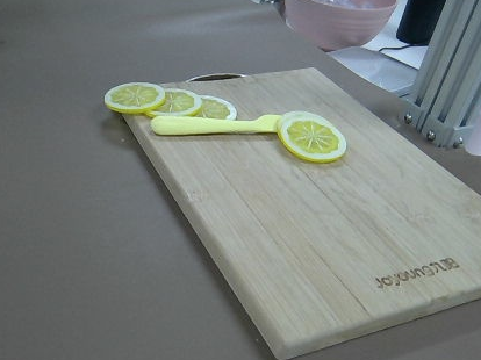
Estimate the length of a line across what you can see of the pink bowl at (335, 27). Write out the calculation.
True span ≈ 17.5 cm
Edge pixels: (285, 9), (389, 17)
Apparent span = sqrt((389 - 285)^2 + (17 - 9)^2) = 104 px
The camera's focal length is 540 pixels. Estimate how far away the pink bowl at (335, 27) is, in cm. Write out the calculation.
Distance = focal length * true span / apparent span = 540 * 17.5 / 104 = 90.9 cm
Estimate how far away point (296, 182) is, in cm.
43.5
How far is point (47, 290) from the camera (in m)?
0.348
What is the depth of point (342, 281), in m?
0.353
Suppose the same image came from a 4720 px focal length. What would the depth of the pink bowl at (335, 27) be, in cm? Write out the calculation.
Distance = focal length * true span / apparent span = 4720 * 17.5 / 104 = 794.2 cm
